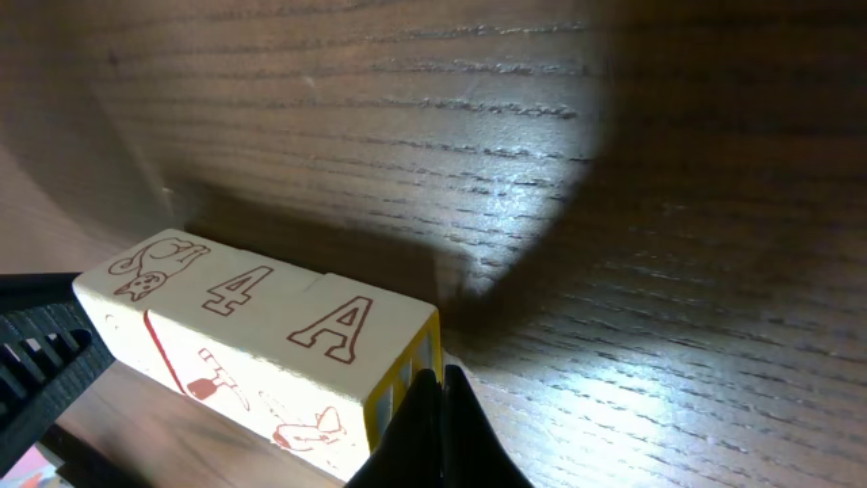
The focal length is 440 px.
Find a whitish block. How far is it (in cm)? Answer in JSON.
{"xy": [293, 346], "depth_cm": 8.7}
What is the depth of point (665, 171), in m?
0.060
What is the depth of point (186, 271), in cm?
11.1
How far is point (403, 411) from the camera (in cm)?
7.2
